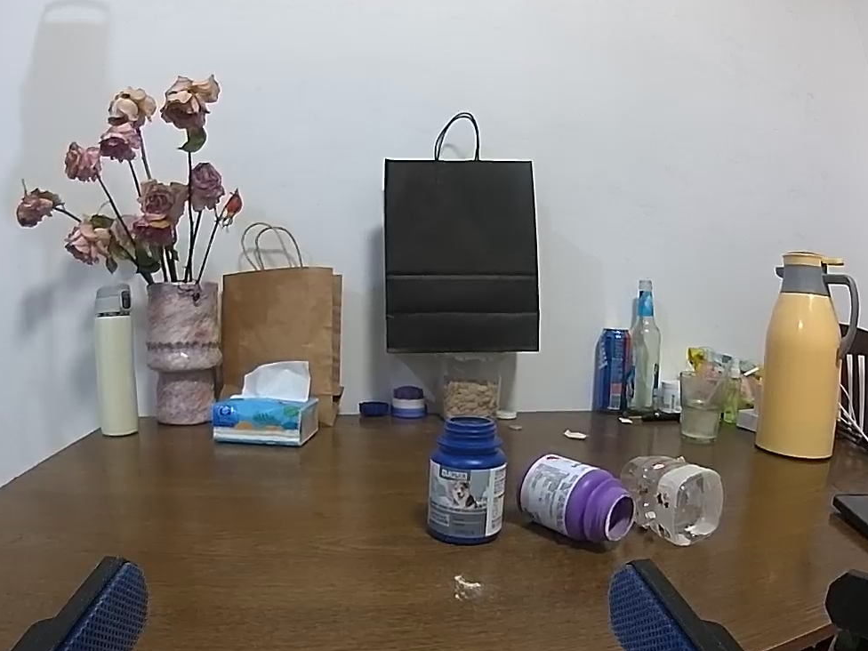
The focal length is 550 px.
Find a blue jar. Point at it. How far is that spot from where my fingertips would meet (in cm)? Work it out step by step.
Where the fingertips would meet: at (376, 545), depth ≈ 13.1 cm
Blue jar: at (466, 464), depth ≈ 42.1 cm
Ahead = object depth − fingertip depth = 42.1 − 13.1 = 29.0 cm
Right of the fingertips ≈ 7.0 cm
Down from the fingertips ≈ 1.3 cm
Straight-line distance = √(ahead² + right² + down²) = √(29.0² + 7.0² + 1.3²) = 29.9 cm
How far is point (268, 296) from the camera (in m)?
0.899
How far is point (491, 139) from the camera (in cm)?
93.9
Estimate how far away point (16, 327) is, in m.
0.919
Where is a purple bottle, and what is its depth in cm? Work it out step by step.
Pixel: (569, 496)
Edges: (566, 535), (588, 464)
Span in pixels = √((588 − 566)² + (535 − 464)²) = 74 px
True span ≈ 6.0 cm
Depth = focal length × true span / span in pixels = 550 × 6.0 / 74 = 44.6 cm
